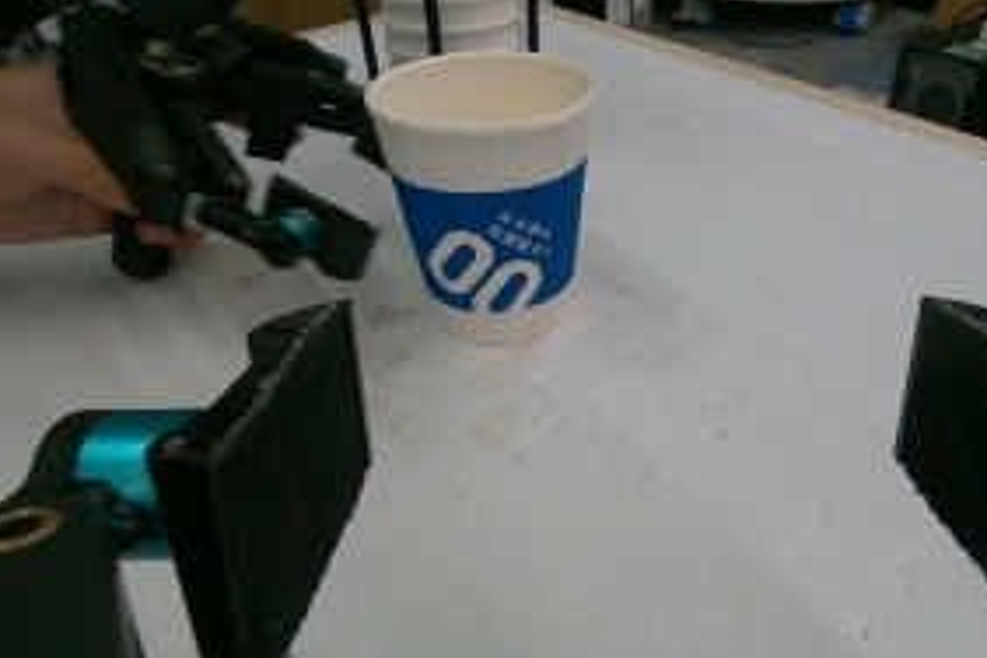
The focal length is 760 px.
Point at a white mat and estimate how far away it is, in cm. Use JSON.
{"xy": [743, 547], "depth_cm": 22.4}
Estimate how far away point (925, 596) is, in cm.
21.0
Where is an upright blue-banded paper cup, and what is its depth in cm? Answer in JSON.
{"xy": [488, 194], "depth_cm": 25.2}
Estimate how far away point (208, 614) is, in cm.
7.3
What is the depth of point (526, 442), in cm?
25.9
